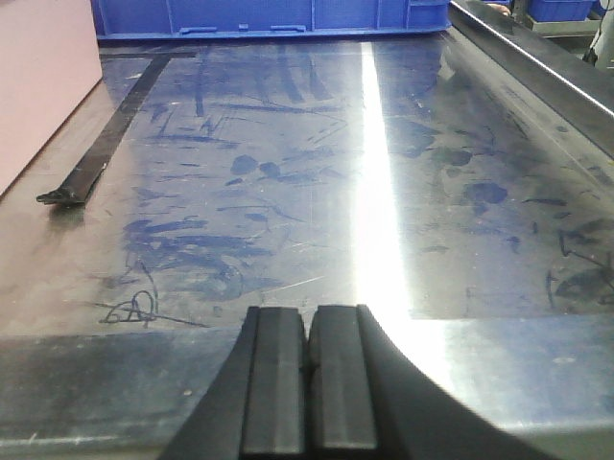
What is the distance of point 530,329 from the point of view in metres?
0.17

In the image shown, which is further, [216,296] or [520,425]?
[216,296]

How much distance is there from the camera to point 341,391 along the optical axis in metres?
0.09

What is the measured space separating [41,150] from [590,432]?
33.2cm

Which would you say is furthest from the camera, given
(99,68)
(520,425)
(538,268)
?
(99,68)

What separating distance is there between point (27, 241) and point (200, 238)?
87 mm

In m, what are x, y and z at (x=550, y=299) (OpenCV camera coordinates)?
(0.103, 0.036, 0.204)

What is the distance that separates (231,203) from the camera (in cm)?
27.1

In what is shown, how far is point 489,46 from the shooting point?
468 mm

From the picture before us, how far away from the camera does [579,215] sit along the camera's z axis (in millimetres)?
260

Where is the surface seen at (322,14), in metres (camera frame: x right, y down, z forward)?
(0.017, -0.217, 0.519)

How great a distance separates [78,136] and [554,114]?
0.35 meters

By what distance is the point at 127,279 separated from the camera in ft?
0.70

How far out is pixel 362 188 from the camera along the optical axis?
282mm

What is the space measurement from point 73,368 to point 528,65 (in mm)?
404

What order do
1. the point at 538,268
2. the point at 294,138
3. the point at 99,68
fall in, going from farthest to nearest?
the point at 99,68
the point at 294,138
the point at 538,268

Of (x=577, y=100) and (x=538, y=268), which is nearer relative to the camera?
(x=538, y=268)

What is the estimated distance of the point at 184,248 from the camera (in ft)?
0.78

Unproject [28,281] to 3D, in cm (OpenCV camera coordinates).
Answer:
(-12.5, 3.0, 21.4)

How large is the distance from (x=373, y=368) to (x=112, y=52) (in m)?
0.51

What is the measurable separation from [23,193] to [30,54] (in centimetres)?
8.6

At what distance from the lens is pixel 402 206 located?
26.5 centimetres

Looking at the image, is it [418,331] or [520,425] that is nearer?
[520,425]
